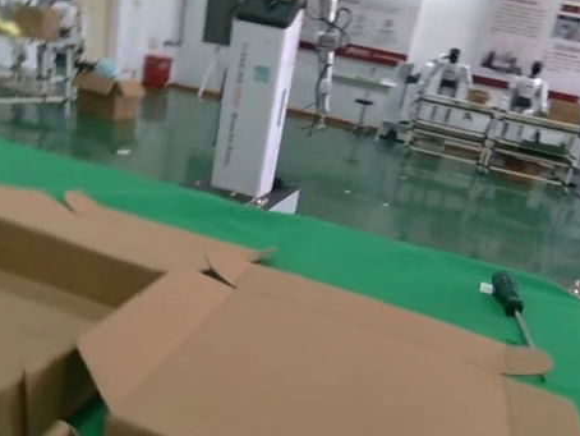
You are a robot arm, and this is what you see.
- If I'm looking through this camera, how far away is the point at (176, 91)?
1) 5.00 meters
2) 7.59 meters
- 2
- Please estimate how far the point at (245, 54) lies from the point at (46, 17).
1) 29.98 meters
2) 3.08 meters
3) 14.04 meters
4) 6.58 meters
- 2
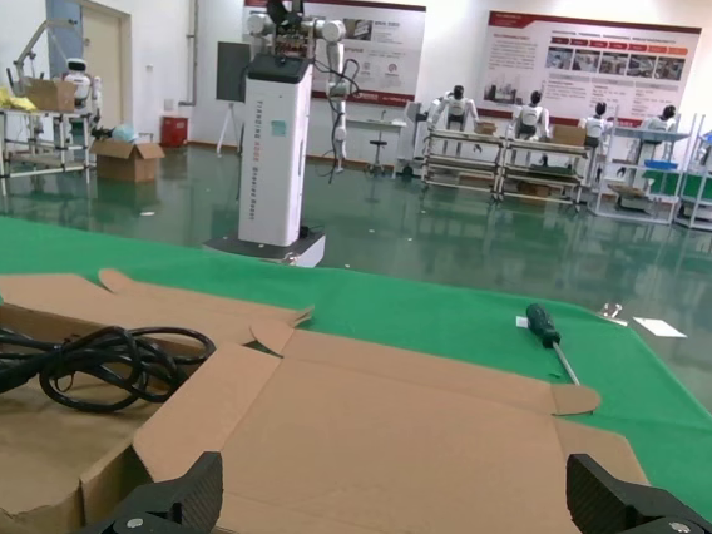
- If I'm looking through this camera, how far away is the point at (626, 214)?
1) 1.71 meters
2) 0.92 meters
3) 3.19 meters
4) 5.96 meters
- 4
- Please estimate how far the point at (277, 530) lies from the point at (281, 273).
1) 0.18 meters
2) 0.26 meters
3) 0.54 meters
4) 0.37 meters
- 3
